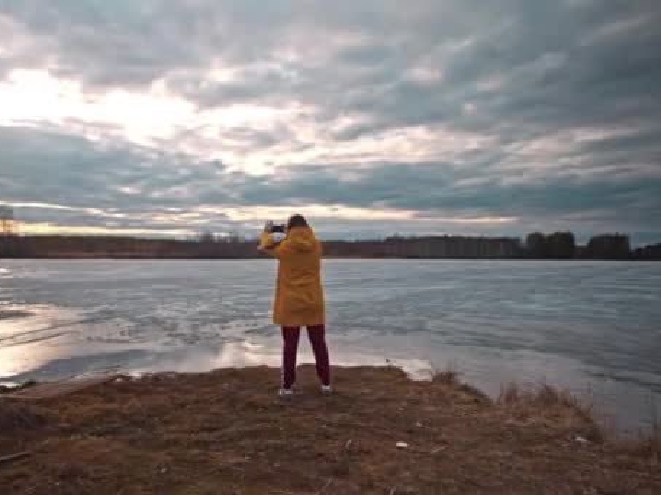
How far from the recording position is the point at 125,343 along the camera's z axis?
9.09 m

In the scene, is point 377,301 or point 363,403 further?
point 377,301

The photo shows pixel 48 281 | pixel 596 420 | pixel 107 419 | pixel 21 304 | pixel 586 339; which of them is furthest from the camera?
pixel 48 281

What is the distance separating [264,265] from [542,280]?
31.6 m

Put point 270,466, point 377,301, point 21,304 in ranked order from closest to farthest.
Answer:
point 270,466 < point 21,304 < point 377,301

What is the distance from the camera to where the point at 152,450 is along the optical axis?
12.1ft

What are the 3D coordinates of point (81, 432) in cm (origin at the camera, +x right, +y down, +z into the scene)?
(-206, 153, 406)

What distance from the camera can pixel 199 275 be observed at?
106 feet

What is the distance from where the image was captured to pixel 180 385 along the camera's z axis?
19.1ft

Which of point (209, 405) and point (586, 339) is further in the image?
point (586, 339)

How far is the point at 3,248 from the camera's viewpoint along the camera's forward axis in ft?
233

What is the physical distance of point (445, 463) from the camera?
3.65 meters

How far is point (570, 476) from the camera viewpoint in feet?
11.7

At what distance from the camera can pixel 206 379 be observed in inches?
242

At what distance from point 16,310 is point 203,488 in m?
12.9

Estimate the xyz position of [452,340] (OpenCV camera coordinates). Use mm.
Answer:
(2386, 1841, 10209)

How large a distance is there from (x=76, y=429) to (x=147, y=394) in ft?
4.17

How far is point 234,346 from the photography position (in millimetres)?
9047

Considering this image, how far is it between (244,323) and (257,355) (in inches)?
143

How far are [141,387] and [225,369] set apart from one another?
126cm

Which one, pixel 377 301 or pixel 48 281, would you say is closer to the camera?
pixel 377 301

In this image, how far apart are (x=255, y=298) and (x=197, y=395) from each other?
12513 millimetres

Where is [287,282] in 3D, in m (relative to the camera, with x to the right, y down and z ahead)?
(-0.43, 0.35, 5.01)
